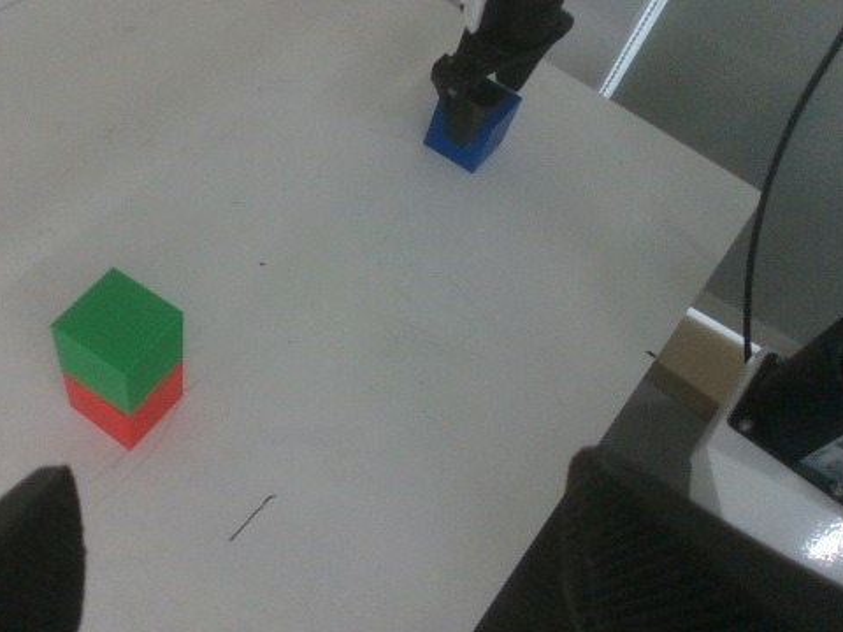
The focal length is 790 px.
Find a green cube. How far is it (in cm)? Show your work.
Pixel: (116, 332)
Edges: (86, 386), (149, 292)
Size in the image = √((149 - 86)² + (386 - 292)²) = 113 px
Real size ≈ 6.6 cm
Distance = focal length × real size / size in the image = 790 × 6.6 / 113 = 46.1 cm
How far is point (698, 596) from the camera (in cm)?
8.2
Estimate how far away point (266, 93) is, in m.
0.70
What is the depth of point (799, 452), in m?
0.51
